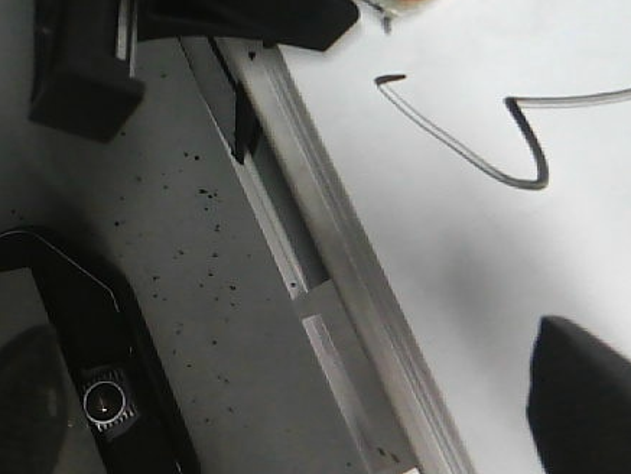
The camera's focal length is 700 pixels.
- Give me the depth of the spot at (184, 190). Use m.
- 1.152 meters
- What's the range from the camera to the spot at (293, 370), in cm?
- 114.1 centimeters
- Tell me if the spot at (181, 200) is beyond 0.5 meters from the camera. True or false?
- True
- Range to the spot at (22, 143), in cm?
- 113.0 centimeters
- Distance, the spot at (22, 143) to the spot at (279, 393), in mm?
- 573 millimeters
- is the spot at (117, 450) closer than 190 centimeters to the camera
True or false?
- True
